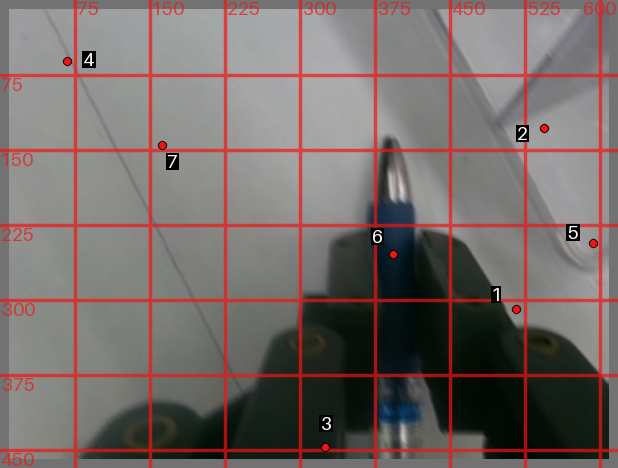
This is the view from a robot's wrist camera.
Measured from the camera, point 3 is 50 millimeters away.
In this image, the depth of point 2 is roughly 111 millimeters.
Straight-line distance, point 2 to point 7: 96 millimeters.
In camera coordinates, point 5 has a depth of 106 millimeters.
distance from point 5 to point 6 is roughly 55 millimeters
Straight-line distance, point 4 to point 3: 121 millimeters.
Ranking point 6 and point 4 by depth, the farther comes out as point 4.
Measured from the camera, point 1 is 107 millimeters away.
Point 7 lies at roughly 121 millimeters from the camera.
